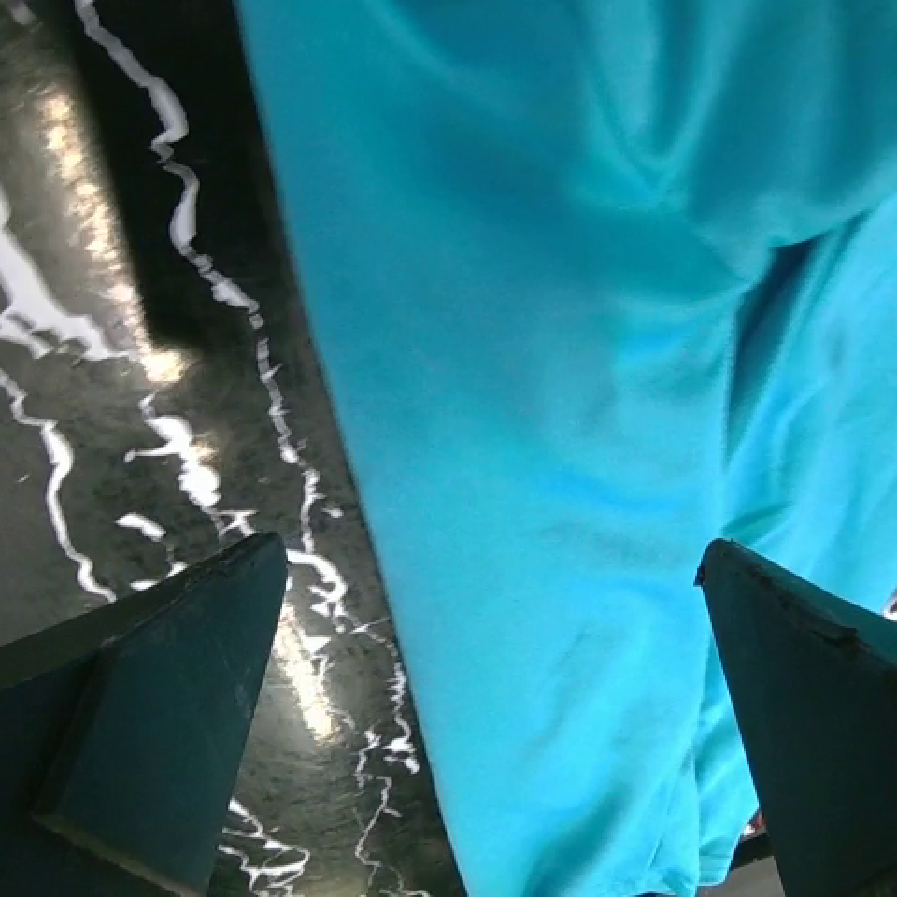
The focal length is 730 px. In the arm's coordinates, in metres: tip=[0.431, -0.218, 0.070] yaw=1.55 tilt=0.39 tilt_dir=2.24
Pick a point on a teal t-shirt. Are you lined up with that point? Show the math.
Teal t-shirt: pixel (666, 275)
Where the gripper would land: (455, 457)
Gap right in the picture ≈ 0.045 m
Gap up in the picture ≈ 0.044 m
Picture right, in the arm's axes = (cos(yaw), sin(yaw)) = (cos(1.55), sin(1.55)) = (0.021, 1.000)
Picture up, in the arm's axes = (-sin(yaw), cos(yaw)) = (-1.000, 0.021)
Move = gap right × picture right + gap up × picture up = 0.045 × (0.021, 1.000) + 0.044 × (-1.000, 0.021) = (-0.043, 0.046) m
New position = tip + move = (0.431, -0.218) + (-0.043, 0.046) = (0.388, -0.172) m
Distance to move = √((-0.043)² + 0.046²) = 0.063 m
Lined up (within 0.02 m)? 0.063 ≥ 0.02, so no
